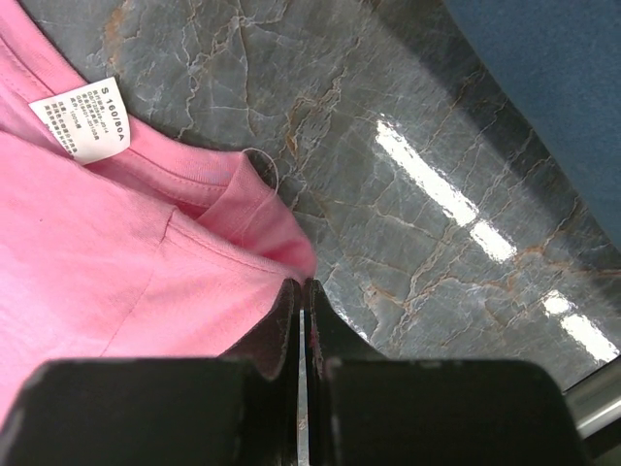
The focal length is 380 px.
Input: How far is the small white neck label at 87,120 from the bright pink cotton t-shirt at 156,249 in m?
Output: 0.064 metres.
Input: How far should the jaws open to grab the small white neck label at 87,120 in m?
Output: 0.033 metres.
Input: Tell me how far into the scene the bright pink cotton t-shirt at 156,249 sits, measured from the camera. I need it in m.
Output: 0.166 metres.
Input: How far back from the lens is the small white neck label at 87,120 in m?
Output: 0.164 metres.
